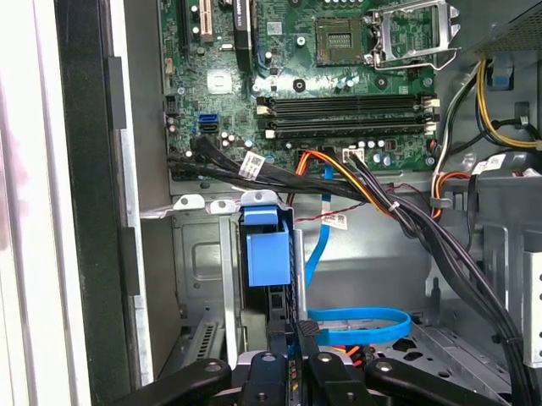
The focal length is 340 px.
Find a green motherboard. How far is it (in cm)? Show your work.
Pixel: (311, 46)
Endpoints: (163, 85), (433, 85)
Size in the image = 433 - 163 = 270 px
Real size ≈ 24.3 cm
Depth = focal length * real size / size in the image = 340 * 24.3 / 270 = 30.6 cm
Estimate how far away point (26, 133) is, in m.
0.313
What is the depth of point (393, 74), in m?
0.304
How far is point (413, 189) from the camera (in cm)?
31.6
